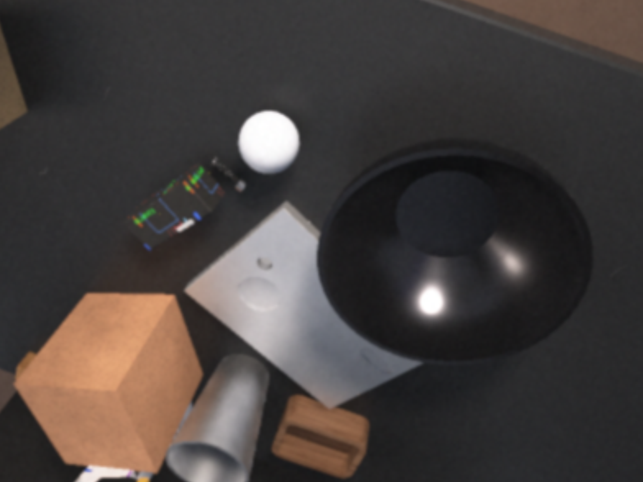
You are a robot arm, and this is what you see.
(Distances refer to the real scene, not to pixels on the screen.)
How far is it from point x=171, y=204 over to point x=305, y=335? 0.164 meters
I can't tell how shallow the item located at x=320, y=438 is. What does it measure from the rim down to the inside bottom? 0.025 meters
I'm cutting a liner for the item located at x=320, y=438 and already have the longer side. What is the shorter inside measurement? 0.053 meters
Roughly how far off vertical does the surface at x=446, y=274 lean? 52°
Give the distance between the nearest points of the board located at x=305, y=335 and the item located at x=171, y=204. 0.036 meters
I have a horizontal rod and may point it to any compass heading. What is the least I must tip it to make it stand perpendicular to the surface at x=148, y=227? 90°
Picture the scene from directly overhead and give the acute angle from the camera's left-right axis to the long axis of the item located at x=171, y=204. 36°
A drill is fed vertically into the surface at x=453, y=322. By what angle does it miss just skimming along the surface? 30°
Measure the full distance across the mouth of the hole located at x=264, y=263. 0.013 meters
